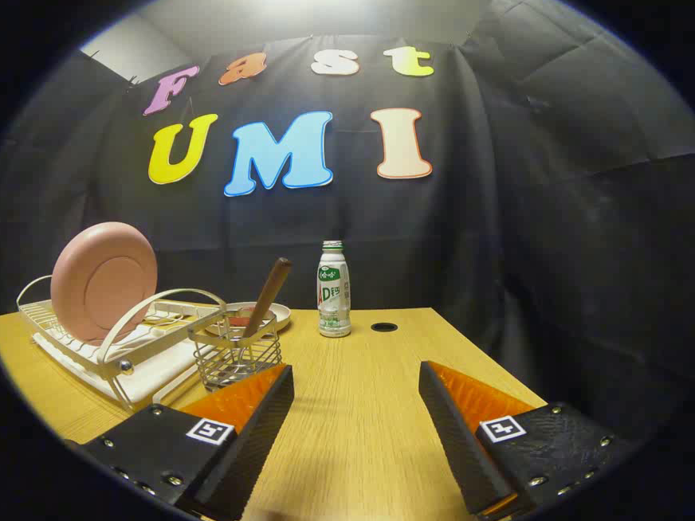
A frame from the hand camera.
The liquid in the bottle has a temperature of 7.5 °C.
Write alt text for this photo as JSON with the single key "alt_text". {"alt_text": "A wide-angle view past two gripper fingers to a wooden table with a dish rack and a bottle, in front of a black backdrop with colourful letters."}
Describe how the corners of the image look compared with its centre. The corners fade to black around a rounded wide-angle view, while the centre is well lit.
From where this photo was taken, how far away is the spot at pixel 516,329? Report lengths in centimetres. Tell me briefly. Estimated at 57.4 centimeters.
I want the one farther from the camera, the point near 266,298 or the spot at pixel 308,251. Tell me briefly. The spot at pixel 308,251.
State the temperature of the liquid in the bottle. The liquid in the bottle is at 7.5 °C.
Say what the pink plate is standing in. The pink plate is standing in a wire dish rack.
